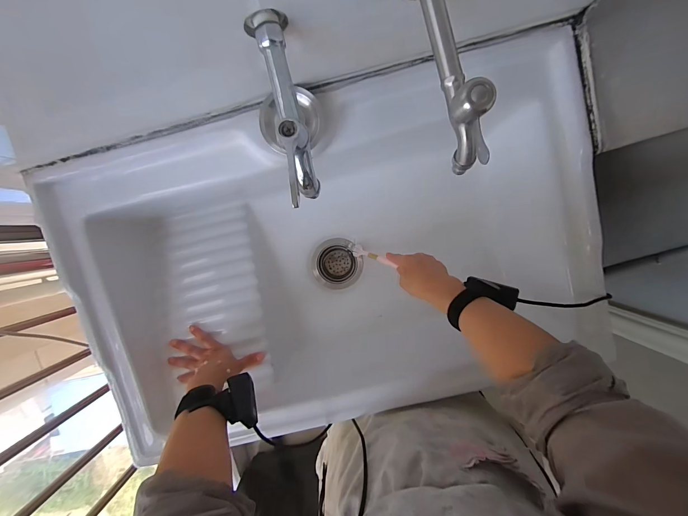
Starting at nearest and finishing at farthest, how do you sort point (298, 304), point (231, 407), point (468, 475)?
point (468, 475)
point (231, 407)
point (298, 304)

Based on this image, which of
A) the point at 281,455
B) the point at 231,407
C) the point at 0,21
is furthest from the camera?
the point at 281,455

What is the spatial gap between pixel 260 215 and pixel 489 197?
42.6cm

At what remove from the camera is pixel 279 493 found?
1277 millimetres

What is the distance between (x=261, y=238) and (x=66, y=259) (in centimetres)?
30.5

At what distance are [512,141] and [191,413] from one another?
0.61 metres

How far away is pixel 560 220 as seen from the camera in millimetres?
494

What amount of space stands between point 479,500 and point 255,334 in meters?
0.43

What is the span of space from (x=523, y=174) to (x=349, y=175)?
1.009ft

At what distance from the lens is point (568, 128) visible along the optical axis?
1.509 ft

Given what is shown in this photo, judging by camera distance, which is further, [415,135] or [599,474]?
[415,135]

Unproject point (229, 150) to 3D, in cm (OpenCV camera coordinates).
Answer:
(-17.9, -16.8, 49.4)

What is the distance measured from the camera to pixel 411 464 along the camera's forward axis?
0.38 metres

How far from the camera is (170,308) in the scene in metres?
0.62

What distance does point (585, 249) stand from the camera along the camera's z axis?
0.48 metres

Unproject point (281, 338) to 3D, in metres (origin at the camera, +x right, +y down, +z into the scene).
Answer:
(-0.123, 0.158, 0.618)

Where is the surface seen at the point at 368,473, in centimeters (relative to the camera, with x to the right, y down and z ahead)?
(3.2, 28.5, 42.1)

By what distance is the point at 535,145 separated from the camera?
0.49 meters

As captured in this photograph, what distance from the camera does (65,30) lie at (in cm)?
111.9

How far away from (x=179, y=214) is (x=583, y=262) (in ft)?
2.41

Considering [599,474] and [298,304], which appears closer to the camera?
[599,474]

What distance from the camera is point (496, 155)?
1.744 feet
